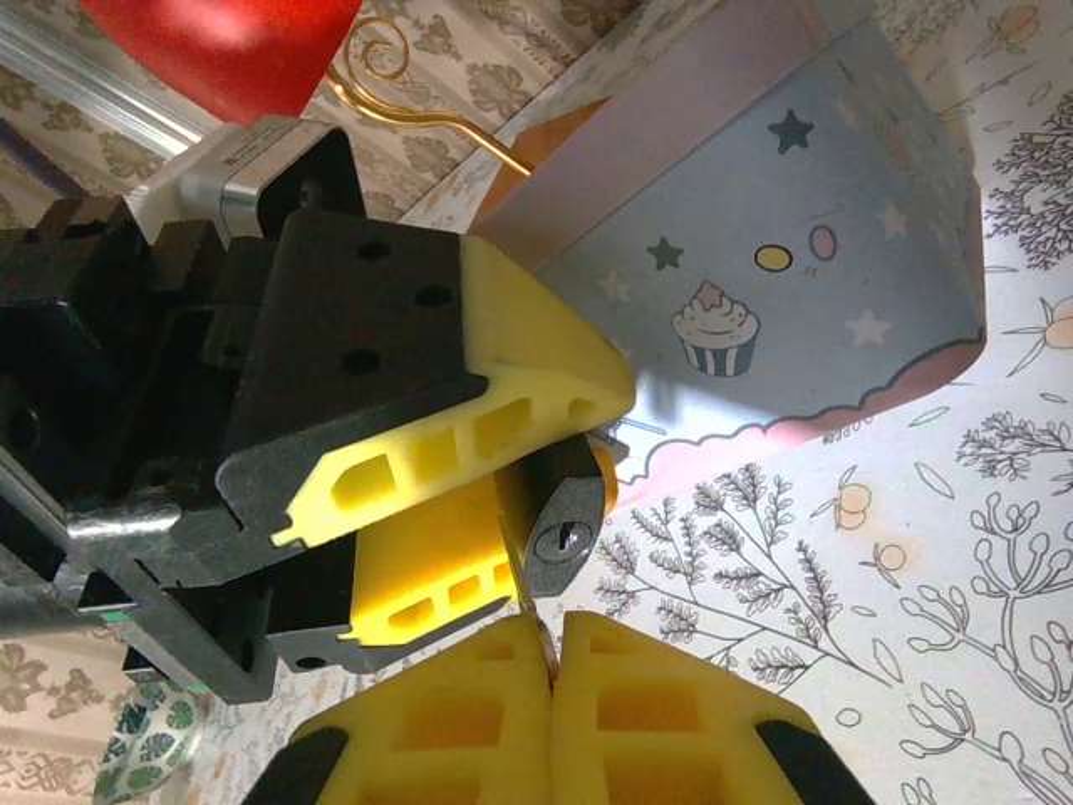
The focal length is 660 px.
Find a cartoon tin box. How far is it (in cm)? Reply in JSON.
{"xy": [758, 218], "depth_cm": 11.2}
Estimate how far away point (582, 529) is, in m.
0.114
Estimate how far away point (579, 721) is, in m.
0.063
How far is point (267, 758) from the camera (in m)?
0.435
